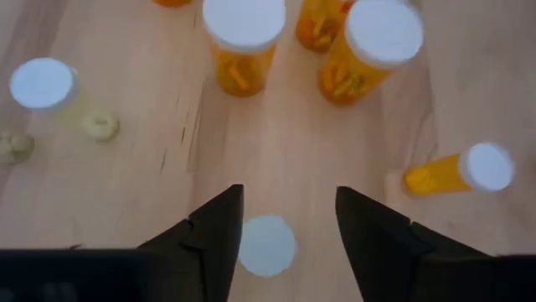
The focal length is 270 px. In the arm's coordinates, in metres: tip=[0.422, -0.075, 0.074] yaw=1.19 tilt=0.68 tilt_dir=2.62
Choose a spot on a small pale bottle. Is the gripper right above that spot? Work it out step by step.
Small pale bottle: at (45, 86)
Where the gripper would land: (272, 219)
Error right in the image ≈ -0.114 m
Error up in the image ≈ 0.053 m
Image right, in the arm's axes = (cos(yaw), sin(yaw)) = (cos(1.19), sin(1.19)) = (0.372, 0.928)
Image up, in the arm's axes = (-sin(yaw), cos(yaw)) = (-0.928, 0.372)
Move = error right × image right + error up × image up = -0.114 × (0.372, 0.928) + 0.053 × (-0.928, 0.372) = (-0.092, -0.086) m
Target = tip + move = (0.422, -0.075) + (-0.092, -0.086) = (0.330, -0.161) m
Distance to move = √((-0.092)² + (-0.086)²) = 0.126 m
Lined up (within 0.02 m)? 0.126 ≥ 0.02, so no
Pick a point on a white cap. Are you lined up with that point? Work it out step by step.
White cap: at (383, 33)
Where the gripper would land: (272, 219)
Error right in the image ≈ 0.055 m
Error up in the image ≈ 0.095 m
Image right, in the arm's axes = (cos(yaw), sin(yaw)) = (cos(1.19), sin(1.19)) = (0.372, 0.928)
Image up, in the arm's axes = (-sin(yaw), cos(yaw)) = (-0.928, 0.372)
Move = error right × image right + error up × image up = 0.055 × (0.372, 0.928) + 0.095 × (-0.928, 0.372) = (-0.068, 0.086) m
Target = tip + move = (0.422, -0.075) + (-0.068, 0.086) = (0.354, 0.011) m
Distance to move = √((-0.068)² + 0.086²) = 0.110 m
Lined up (within 0.02 m)? 0.110 ≥ 0.02, so no
